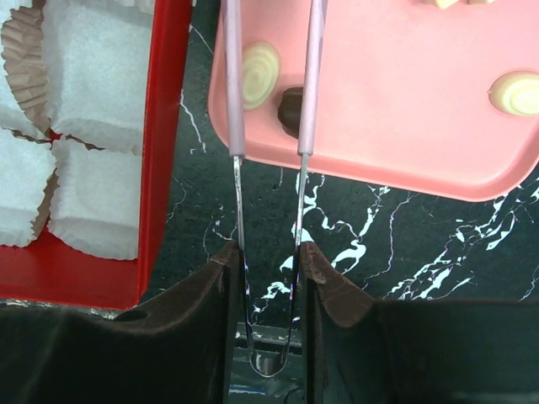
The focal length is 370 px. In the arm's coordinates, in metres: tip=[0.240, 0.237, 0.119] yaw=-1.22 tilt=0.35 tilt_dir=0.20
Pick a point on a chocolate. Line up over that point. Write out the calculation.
Chocolate: at (291, 98)
Spot straight below the gripper: (266, 159)
Gap right in the image: about 0.016 m
Gap up in the image: about 0.040 m
Image right, in the arm's axes = (cos(yaw), sin(yaw)) = (cos(-1.22), sin(-1.22)) = (0.344, -0.939)
Image up, in the arm's axes = (-sin(yaw), cos(yaw)) = (0.939, 0.344)
Move = gap right * image right + gap up * image up = 0.016 * (0.344, -0.939) + 0.040 * (0.939, 0.344) = (0.043, -0.001) m
Target = tip + move = (0.240, 0.237) + (0.043, -0.001) = (0.283, 0.236) m
Length of the move = sqrt(0.043^2 + (-0.001)^2) = 0.043 m
Lined up before moving (within 0.02 m)? 0.043 >= 0.02, so no
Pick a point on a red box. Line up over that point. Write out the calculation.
Red box: at (45, 273)
Spot straight below the gripper: (266, 159)
Gap right in the image: about -0.140 m
Gap up in the image: about -0.060 m
Image right, in the arm's axes = (cos(yaw), sin(yaw)) = (cos(-1.22), sin(-1.22)) = (0.344, -0.939)
Image up, in the arm's axes = (-sin(yaw), cos(yaw)) = (0.939, 0.344)
Move = gap right * image right + gap up * image up = -0.140 * (0.344, -0.939) + (-0.060) * (0.939, 0.344) = (-0.104, 0.111) m
Target = tip + move = (0.240, 0.237) + (-0.104, 0.111) = (0.136, 0.348) m
Length of the move = sqrt((-0.104)^2 + 0.111^2) = 0.152 m
Lined up before moving (within 0.02 m)? 0.152 >= 0.02, so no
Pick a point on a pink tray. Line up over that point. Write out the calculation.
Pink tray: at (413, 132)
Spot straight below the gripper: (266, 159)
Gap right in the image: about 0.097 m
Gap up in the image: about 0.011 m
Image right, in the arm's axes = (cos(yaw), sin(yaw)) = (cos(-1.22), sin(-1.22)) = (0.344, -0.939)
Image up, in the arm's axes = (-sin(yaw), cos(yaw)) = (0.939, 0.344)
Move = gap right * image right + gap up * image up = 0.097 * (0.344, -0.939) + 0.011 * (0.939, 0.344) = (0.044, -0.087) m
Target = tip + move = (0.240, 0.237) + (0.044, -0.087) = (0.284, 0.150) m
Length of the move = sqrt(0.044^2 + (-0.087)^2) = 0.097 m
Lined up before moving (within 0.02 m)? 0.097 >= 0.02, so no
